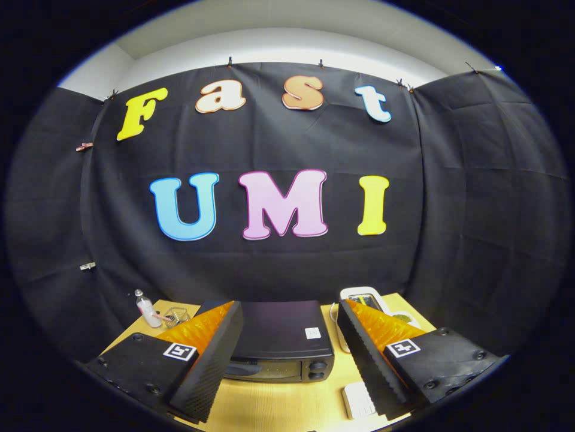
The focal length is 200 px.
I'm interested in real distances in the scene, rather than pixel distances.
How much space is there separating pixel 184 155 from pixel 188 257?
1.633 feet

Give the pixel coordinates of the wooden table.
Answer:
(282, 404)

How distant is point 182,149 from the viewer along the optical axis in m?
0.710

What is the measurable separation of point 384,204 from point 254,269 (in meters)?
0.681

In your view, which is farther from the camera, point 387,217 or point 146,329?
point 387,217

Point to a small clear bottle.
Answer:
(147, 309)

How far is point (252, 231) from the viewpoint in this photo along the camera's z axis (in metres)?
0.781

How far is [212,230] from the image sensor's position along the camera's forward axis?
761mm

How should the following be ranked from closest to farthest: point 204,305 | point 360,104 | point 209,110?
point 204,305 < point 209,110 < point 360,104

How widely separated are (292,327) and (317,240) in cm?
49.6

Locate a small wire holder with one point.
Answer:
[176,314]

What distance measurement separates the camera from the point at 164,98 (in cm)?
65.7

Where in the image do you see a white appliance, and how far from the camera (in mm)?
[365,297], 514 mm

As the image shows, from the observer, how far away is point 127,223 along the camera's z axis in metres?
0.679

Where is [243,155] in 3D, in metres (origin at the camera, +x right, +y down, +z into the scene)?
(-0.178, -0.282, 0.750)

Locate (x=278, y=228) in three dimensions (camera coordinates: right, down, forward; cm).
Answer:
(-3.8, 5.7, 79.2)

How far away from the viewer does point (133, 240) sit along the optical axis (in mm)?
686

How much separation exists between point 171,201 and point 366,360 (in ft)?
2.825

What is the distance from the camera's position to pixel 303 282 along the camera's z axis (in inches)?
32.49

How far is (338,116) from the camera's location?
30.72 inches

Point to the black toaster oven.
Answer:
(282, 339)

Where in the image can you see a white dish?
(403,316)

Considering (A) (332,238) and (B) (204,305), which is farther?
(A) (332,238)
